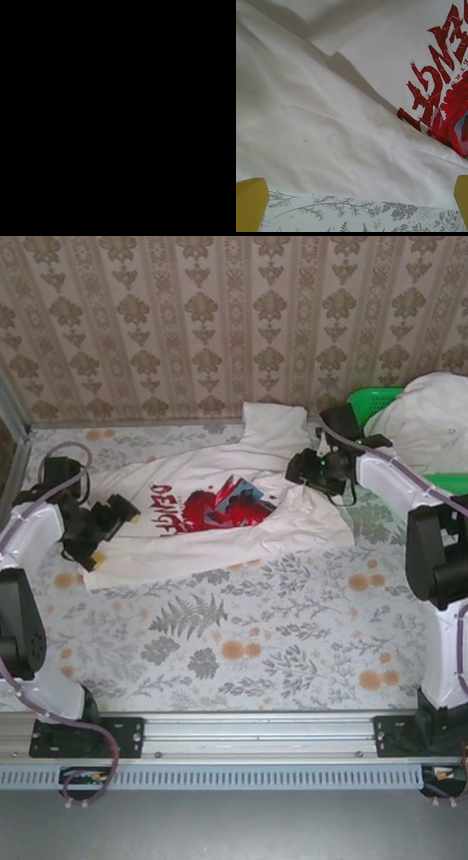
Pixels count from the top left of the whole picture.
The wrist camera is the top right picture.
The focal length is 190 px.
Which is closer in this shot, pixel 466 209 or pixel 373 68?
pixel 466 209

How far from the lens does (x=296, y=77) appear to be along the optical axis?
0.473ft

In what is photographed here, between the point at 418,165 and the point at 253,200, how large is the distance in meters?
0.205

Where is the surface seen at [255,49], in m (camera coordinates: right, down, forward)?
(-0.065, -0.044, 0.127)

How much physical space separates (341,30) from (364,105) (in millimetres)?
66

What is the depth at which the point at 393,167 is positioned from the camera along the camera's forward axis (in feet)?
0.729

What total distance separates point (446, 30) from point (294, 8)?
0.481 ft

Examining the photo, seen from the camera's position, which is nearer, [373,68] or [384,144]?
[373,68]

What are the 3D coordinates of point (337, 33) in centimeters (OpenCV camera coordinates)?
(-1.1, -6.3, 14.5)

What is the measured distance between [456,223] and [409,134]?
27.8 cm

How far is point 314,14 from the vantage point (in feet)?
0.441

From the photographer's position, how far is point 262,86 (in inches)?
5.39

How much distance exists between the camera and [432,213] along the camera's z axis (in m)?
0.302

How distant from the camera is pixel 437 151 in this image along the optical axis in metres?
0.233

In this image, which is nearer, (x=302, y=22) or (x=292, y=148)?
(x=302, y=22)

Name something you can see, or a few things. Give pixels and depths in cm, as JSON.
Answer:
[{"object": "hem", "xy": [360, 194], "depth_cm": 21.7}]

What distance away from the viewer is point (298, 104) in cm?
15.2

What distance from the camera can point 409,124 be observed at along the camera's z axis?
0.669 ft
